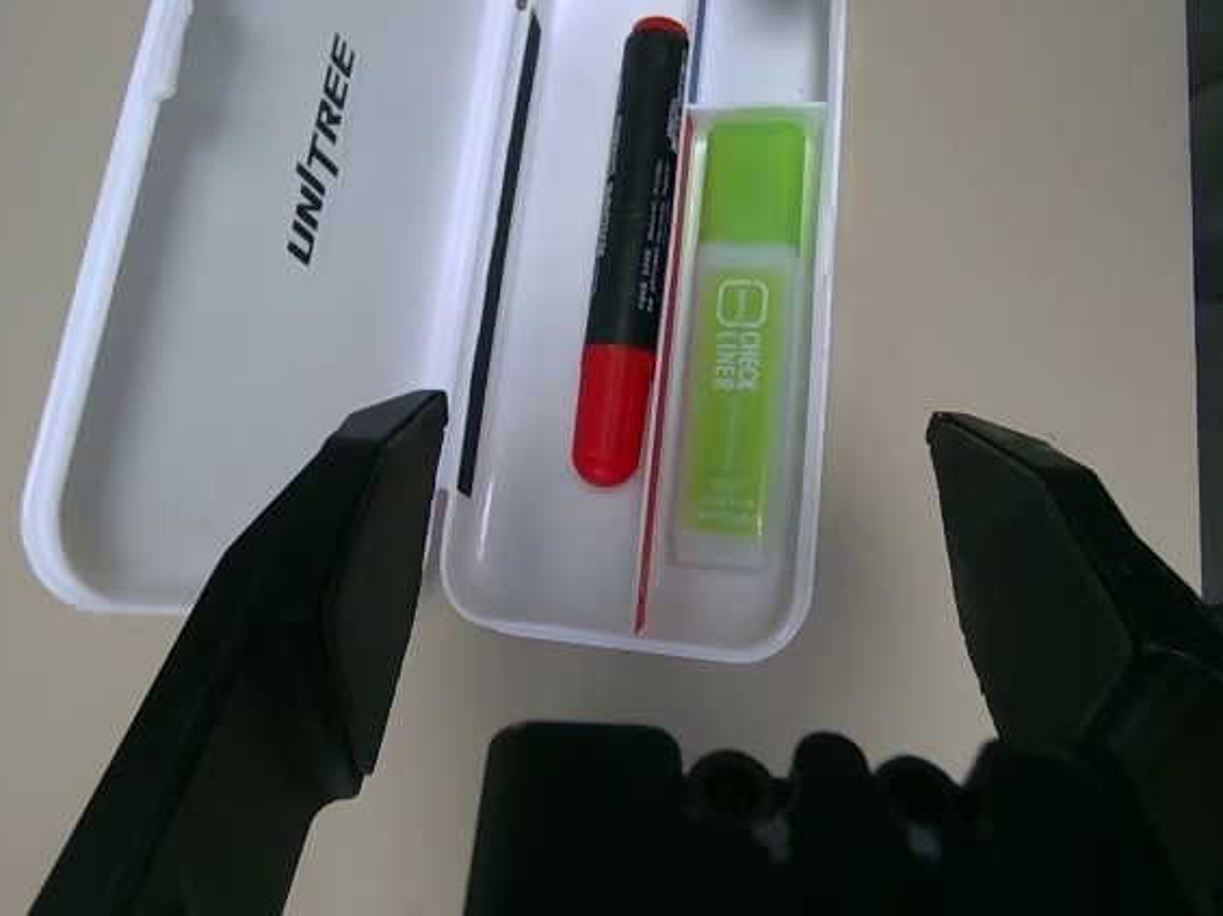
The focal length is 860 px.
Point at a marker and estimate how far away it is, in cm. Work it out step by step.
Location: (637, 206)
Edges: (603, 486), (662, 18)
Apparent size = sqrt((662 - 603)^2 + (486 - 18)^2) = 472 px
True size ≈ 12.5 cm
Distance = focal length * true size / apparent size = 860 * 12.5 / 472 = 22.8 cm
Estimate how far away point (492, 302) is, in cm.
22.8
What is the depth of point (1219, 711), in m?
0.070
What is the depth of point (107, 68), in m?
0.283
